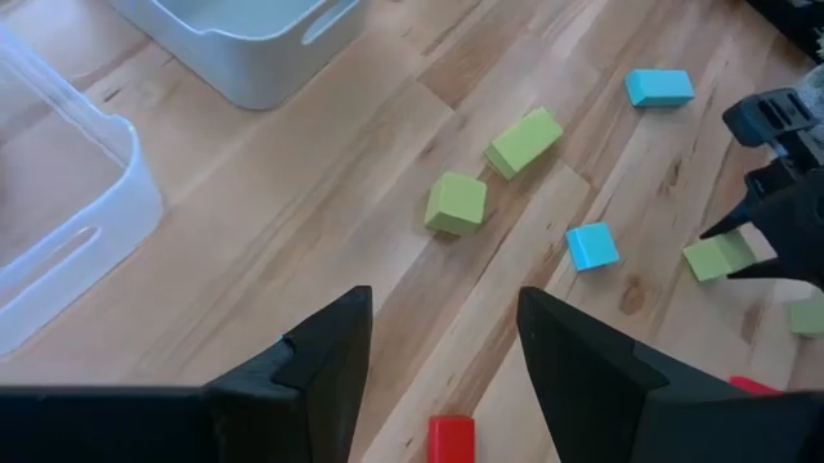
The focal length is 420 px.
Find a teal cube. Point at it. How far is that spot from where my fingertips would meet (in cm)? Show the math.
Where the fingertips would meet: pixel (453, 308), depth ~ 11.0 cm
Teal cube: pixel (592, 245), depth ~ 31.0 cm
Ahead = object depth - fingertip depth = 31.0 - 11.0 = 20.0 cm
Right of the fingertips ~ 12.3 cm
Down from the fingertips ~ -1.2 cm
Total distance = sqrt(ahead**2 + right**2 + down**2) = sqrt(20.0**2 + 12.3**2 + (-1.2)**2) = 23.5 cm
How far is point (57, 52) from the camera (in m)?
0.253
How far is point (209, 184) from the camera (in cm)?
25.8
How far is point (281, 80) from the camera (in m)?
0.255
